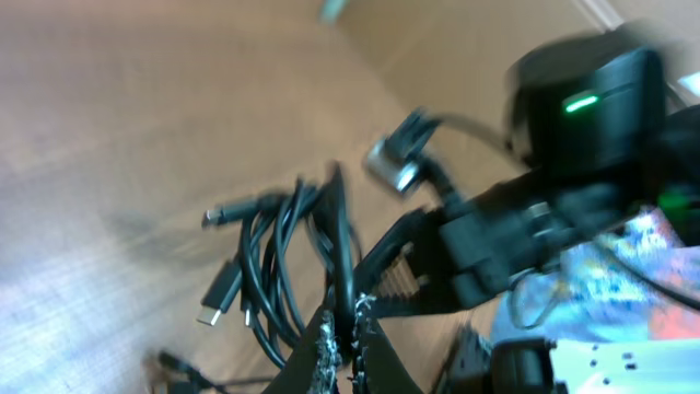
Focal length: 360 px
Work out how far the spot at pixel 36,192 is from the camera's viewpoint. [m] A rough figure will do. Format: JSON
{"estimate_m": 0.32}
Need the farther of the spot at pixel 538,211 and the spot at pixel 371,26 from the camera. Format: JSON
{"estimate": "spot at pixel 371,26"}
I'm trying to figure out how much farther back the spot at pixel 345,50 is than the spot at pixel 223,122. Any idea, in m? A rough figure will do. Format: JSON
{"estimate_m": 0.40}
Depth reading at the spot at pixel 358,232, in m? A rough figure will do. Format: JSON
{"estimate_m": 0.56}
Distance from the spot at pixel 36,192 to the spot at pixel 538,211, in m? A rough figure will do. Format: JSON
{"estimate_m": 0.41}
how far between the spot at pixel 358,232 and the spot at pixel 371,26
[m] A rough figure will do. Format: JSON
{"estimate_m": 0.62}
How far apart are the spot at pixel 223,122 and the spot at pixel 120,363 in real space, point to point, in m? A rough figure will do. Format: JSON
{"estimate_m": 0.33}
